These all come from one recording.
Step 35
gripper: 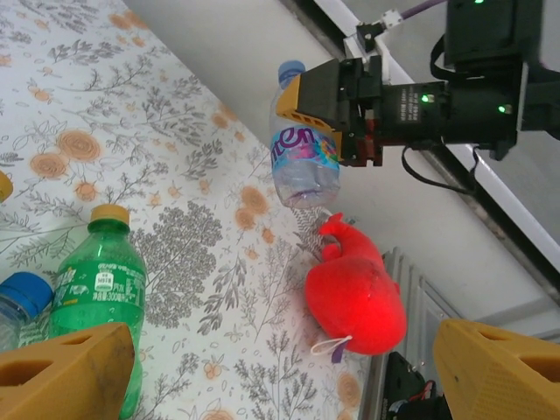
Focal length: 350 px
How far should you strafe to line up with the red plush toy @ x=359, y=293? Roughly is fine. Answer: right: 9 cm
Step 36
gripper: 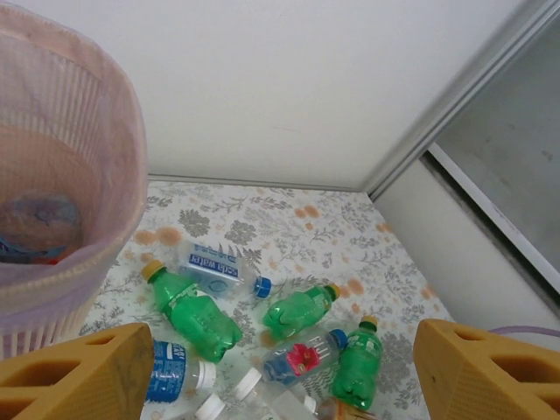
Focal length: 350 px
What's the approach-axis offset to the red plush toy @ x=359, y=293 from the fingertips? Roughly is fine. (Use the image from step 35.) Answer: 23 cm
